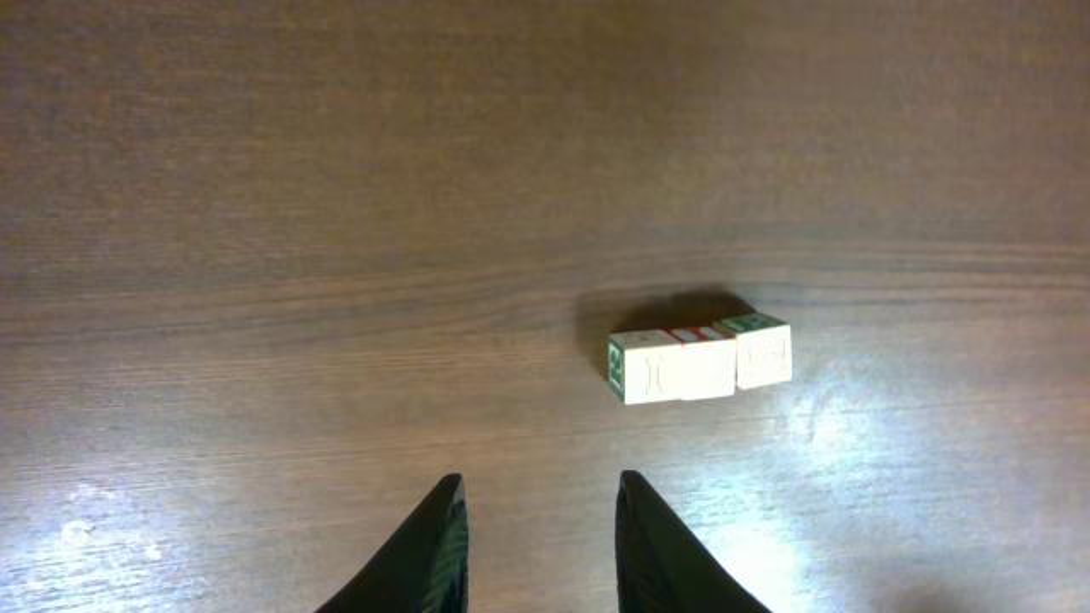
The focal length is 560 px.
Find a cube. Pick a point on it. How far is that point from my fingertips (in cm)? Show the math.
Where the fingertips would meet: at (540, 503), depth ≈ 9.5 cm
Cube: at (758, 331), depth ≈ 28.6 cm
Forward = object depth − fingertip depth = 28.6 − 9.5 = 19.1 cm
Right of the fingertips ≈ 11.1 cm
Down from the fingertips ≈ -2.2 cm
Straight-line distance = √(forward² + right² + down²) = √(19.1² + 11.1² + (-2.2)²) = 22.2 cm
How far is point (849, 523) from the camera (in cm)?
35.9
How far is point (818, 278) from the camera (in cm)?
31.8
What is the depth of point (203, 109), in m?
0.246
